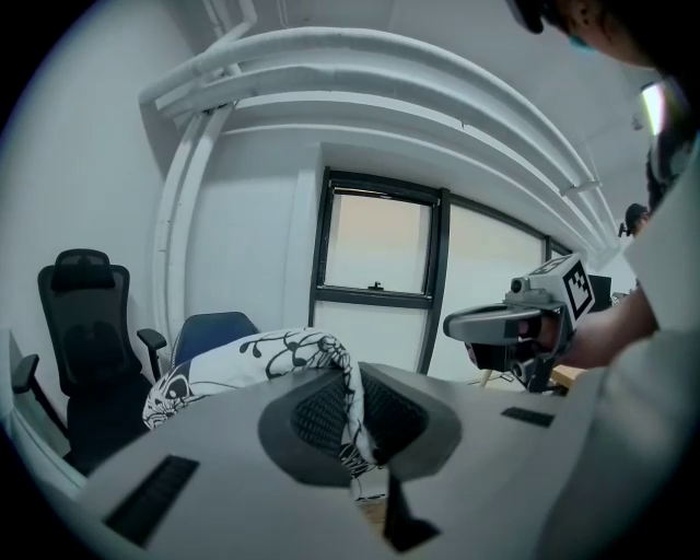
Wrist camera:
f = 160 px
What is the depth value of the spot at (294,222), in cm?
81.0 cm, roughly.
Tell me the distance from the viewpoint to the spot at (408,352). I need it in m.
Its depth is about 1.242 m.
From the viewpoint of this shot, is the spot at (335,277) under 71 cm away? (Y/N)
N
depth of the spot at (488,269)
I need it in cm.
121.5 cm, roughly.
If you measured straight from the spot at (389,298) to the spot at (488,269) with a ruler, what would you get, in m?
Roughly 0.972 m in a straight line.
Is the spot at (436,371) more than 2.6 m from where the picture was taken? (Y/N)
N
